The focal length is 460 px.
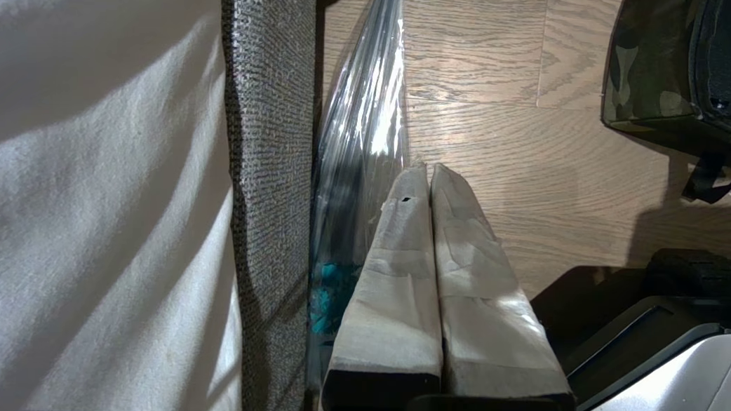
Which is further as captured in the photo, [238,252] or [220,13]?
[238,252]

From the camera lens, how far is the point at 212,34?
8.91 inches

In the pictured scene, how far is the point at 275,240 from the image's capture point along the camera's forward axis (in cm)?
33.7

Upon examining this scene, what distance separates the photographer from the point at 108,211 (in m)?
0.145

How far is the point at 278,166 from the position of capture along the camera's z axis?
329mm

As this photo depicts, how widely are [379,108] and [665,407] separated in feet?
1.305

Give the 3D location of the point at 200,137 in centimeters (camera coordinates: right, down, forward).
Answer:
(-7.5, -3.1, 20.8)

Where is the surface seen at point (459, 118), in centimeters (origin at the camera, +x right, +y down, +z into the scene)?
(11.5, -10.8, 56.0)

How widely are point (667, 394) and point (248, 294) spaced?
314 millimetres

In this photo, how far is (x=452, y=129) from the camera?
563 millimetres

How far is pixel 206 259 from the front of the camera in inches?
8.80

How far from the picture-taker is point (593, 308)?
1.931ft

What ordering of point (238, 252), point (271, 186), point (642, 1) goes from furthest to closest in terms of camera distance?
point (642, 1) → point (271, 186) → point (238, 252)

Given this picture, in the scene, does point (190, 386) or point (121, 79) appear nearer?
point (121, 79)

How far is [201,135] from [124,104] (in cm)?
5.6

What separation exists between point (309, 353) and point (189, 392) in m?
0.338

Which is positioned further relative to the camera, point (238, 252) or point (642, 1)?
point (642, 1)

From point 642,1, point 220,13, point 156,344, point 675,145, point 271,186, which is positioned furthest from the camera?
point 675,145

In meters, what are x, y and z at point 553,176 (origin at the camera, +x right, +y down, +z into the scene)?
(0.236, -0.037, 0.564)

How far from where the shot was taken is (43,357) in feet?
0.424

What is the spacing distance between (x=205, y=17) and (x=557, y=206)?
1.589 ft

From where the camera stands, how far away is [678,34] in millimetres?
412

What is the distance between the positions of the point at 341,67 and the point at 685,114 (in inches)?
14.39
